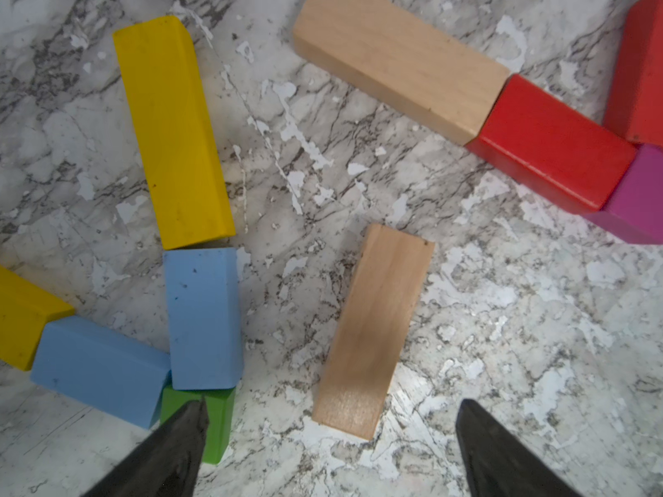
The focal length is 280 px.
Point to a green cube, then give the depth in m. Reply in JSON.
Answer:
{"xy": [221, 421], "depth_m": 0.123}

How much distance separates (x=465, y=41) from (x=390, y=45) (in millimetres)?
42

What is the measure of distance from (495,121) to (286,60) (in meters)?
0.10

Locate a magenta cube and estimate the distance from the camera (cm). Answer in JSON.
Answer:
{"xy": [655, 193], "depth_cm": 12.1}

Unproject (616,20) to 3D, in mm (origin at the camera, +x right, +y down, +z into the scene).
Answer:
(132, -99, 134)

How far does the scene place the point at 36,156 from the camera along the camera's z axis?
13.7 centimetres

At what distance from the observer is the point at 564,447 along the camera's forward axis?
142mm

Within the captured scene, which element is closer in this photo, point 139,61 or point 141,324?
point 139,61

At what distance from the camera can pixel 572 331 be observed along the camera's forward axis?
0.458ft

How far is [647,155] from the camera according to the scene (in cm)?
12.1

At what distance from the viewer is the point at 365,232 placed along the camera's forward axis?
128 millimetres

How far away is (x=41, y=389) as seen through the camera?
142 mm

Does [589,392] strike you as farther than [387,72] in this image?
Yes

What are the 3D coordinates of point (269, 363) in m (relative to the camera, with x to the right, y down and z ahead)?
(-0.032, 0.055, 0.141)

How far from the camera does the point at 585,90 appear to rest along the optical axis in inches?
5.33

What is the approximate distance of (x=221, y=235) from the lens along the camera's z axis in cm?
12.5

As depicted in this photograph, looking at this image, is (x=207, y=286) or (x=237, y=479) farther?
(x=237, y=479)

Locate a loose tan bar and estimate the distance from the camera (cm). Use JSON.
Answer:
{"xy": [372, 331], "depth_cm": 12.5}

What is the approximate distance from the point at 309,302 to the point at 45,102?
6.35 inches

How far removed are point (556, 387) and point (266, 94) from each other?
0.648 ft
